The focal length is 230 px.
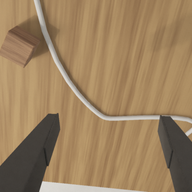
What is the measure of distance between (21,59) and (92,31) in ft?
0.20

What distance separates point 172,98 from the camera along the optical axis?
0.22 metres

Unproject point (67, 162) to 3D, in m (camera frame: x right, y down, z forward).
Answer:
(-0.033, 0.076, 0.265)

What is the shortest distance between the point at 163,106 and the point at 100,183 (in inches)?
4.97

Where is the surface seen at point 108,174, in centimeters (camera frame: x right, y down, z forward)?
(1.5, 9.3, 27.3)

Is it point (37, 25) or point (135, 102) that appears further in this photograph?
point (135, 102)

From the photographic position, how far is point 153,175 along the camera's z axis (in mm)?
272

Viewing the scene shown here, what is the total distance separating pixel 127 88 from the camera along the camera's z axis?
0.713 ft

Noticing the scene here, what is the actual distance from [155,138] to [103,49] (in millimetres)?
115

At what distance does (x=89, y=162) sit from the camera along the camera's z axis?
264mm

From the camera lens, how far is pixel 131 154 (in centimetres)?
25.7

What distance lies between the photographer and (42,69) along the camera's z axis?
0.691 feet

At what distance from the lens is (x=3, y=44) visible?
179mm

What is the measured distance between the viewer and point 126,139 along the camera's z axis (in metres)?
0.25

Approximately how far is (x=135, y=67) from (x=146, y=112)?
51 mm

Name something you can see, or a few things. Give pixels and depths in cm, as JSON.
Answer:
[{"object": "cube", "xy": [19, 46], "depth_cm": 17.9}]

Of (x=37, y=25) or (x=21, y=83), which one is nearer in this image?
(x=37, y=25)
